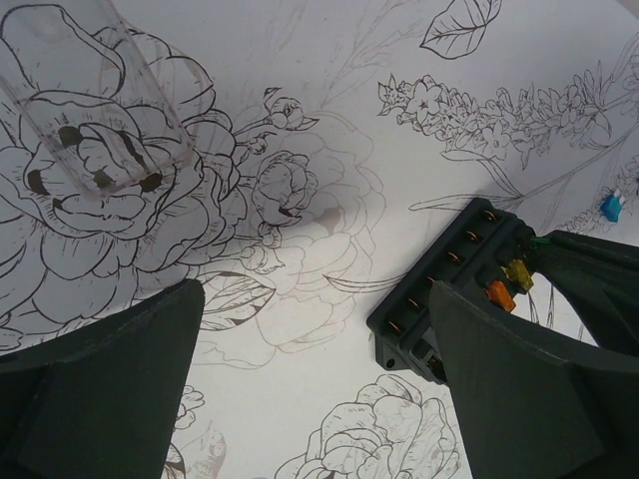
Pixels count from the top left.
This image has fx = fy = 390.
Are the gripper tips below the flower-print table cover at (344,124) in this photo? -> yes
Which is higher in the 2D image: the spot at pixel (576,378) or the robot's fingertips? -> the robot's fingertips
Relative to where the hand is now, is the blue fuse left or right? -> right
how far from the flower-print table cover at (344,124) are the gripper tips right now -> ~7.6 cm
